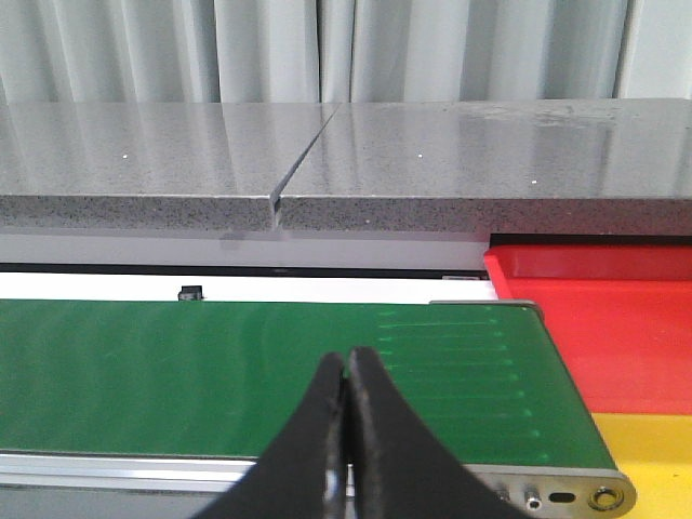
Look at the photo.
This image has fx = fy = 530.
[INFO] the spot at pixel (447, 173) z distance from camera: 60 cm
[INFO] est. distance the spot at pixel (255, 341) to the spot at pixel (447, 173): 34 cm
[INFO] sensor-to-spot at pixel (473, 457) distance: 25 cm
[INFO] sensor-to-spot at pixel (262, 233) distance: 57 cm
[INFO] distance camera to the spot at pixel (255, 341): 35 cm
